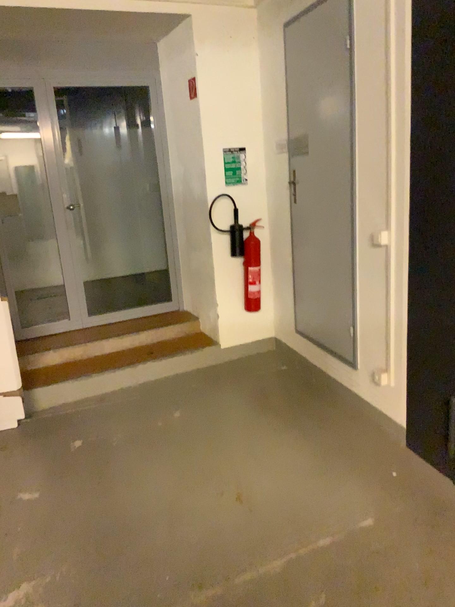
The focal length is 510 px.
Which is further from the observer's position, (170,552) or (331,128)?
(331,128)

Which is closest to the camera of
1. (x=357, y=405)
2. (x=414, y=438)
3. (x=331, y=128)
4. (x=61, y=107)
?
(x=414, y=438)

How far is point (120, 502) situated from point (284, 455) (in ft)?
3.00

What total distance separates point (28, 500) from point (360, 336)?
2.02m

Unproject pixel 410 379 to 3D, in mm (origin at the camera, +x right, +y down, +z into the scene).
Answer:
(965, 434, 2666)

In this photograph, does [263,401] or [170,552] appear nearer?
[170,552]

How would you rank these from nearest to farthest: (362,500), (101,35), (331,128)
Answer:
(362,500) < (331,128) < (101,35)

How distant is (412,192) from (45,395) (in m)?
2.72

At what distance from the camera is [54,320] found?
4.55 meters

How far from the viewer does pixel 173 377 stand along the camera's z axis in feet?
13.1

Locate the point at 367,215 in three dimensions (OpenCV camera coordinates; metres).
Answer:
(0.77, -0.44, 2.77)

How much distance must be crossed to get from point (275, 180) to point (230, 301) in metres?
1.02

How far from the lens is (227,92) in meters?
3.78

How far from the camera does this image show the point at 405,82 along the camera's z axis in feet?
7.67

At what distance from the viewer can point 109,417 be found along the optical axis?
342cm

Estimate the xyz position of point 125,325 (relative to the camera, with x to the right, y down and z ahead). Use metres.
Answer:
(-0.89, 0.25, 4.47)

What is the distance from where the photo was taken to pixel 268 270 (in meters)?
4.20

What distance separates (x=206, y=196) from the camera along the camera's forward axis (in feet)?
12.8

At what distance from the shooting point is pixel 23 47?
3738 mm

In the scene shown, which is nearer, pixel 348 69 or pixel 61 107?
pixel 348 69

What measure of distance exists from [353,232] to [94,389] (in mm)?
2135

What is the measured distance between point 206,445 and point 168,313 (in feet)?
6.31

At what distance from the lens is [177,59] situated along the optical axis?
406cm
